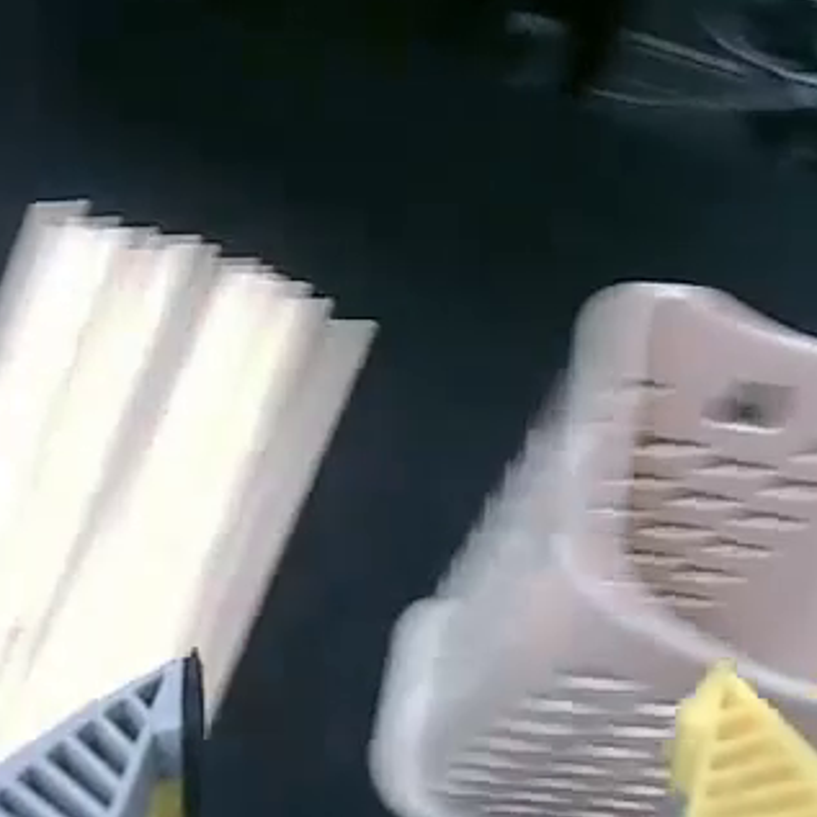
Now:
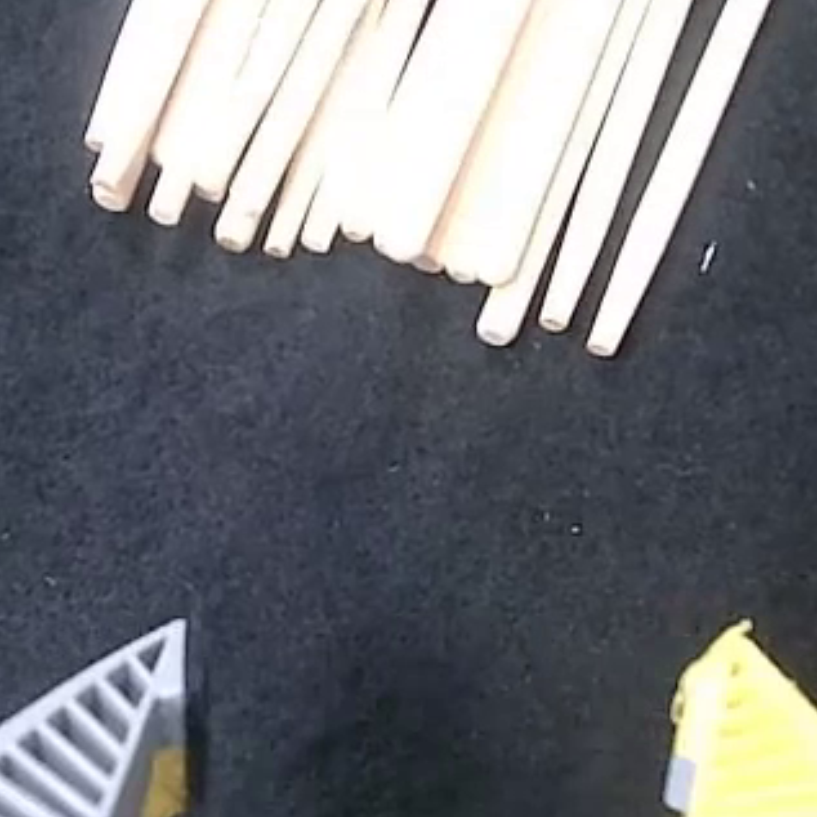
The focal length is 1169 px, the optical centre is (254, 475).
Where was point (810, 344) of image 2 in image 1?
[255, 816]
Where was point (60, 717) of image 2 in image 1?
on the gripper
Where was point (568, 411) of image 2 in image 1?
out of view
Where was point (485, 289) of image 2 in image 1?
hidden
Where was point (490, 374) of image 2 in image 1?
out of view
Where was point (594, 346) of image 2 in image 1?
out of view
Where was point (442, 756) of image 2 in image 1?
out of view
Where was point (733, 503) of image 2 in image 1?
out of view
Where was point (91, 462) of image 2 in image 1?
out of view
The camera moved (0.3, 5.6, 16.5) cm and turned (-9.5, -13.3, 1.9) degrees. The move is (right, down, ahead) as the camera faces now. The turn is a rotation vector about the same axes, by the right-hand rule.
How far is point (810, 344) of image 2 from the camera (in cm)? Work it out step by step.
Same point in image 1: (255, 816)
Lens distortion: small
Without the rotation = (255, 816) rotated by (9.5, 13.3, -1.9) degrees = (535, 615)
Disparity in x = 535 - 810 = -275 px
Pixels from centre = 535 - 254 = 281 px
Depth = (focal length · move right - pixels from centre · move ahead) / disparity = (1169 · 0.3 - 281 · 16.5) / (-275) = (350.7 - 4636.5) / (-275) = -4285.8 / (-275) = 15.6 cm
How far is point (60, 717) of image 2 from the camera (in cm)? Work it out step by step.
Same point in image 1: it moves with the camera, so can't triangulate
Estimated depth ≈ 11.2 cm
